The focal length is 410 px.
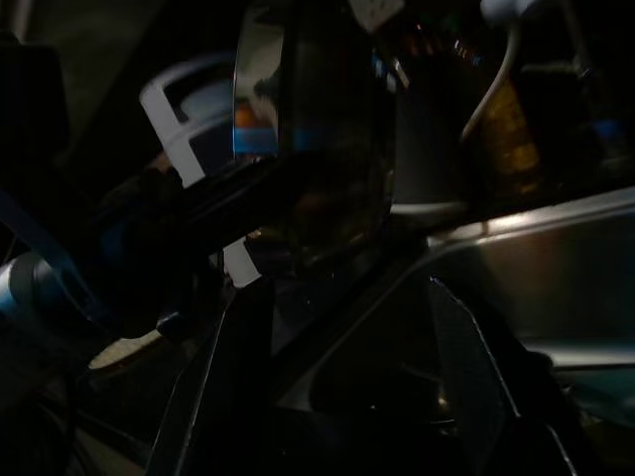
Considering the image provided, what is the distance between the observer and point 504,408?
6.6 centimetres

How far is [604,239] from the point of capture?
45.8 centimetres

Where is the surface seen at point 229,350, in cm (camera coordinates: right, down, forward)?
(-1.6, 2.1, 7.5)

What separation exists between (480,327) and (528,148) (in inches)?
21.17

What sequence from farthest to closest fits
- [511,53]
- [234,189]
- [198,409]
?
[511,53], [234,189], [198,409]

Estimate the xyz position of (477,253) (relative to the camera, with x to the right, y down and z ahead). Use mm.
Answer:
(217, 21, 553)

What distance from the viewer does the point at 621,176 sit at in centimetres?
45.4

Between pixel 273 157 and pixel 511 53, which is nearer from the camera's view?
pixel 273 157

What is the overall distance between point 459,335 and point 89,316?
0.530ft

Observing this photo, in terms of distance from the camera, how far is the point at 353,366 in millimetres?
444

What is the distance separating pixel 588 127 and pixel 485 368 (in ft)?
1.839

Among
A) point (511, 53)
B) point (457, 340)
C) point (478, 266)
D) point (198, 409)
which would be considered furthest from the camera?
point (478, 266)

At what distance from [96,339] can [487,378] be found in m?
0.199

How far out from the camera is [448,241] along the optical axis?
58.6cm

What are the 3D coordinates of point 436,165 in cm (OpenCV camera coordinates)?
(16.7, -10.1, 57.0)

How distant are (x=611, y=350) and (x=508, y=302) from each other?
123 mm

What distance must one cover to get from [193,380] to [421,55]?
58.0cm

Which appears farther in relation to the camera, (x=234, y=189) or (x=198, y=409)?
(x=234, y=189)

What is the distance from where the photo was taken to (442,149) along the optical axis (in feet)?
1.877

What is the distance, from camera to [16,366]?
0.201 metres

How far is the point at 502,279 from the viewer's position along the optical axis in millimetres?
543

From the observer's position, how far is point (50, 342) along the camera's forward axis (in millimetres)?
205

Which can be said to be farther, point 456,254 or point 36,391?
point 456,254
